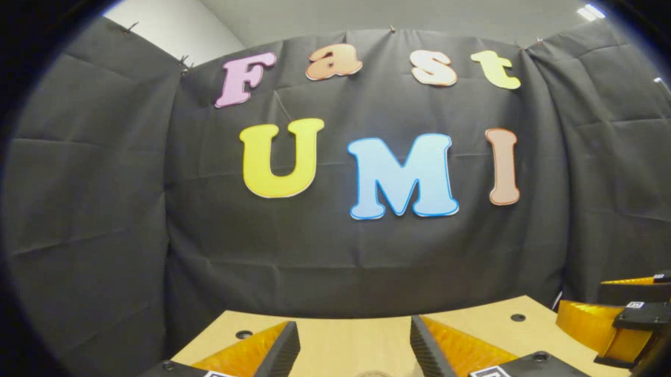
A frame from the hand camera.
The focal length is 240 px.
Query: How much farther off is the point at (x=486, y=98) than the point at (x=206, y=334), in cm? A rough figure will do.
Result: 20
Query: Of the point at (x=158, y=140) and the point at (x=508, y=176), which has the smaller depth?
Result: point at (x=508, y=176)
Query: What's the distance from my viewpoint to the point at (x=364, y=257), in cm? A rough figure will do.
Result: 58
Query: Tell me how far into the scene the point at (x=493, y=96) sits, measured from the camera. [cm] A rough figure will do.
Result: 59
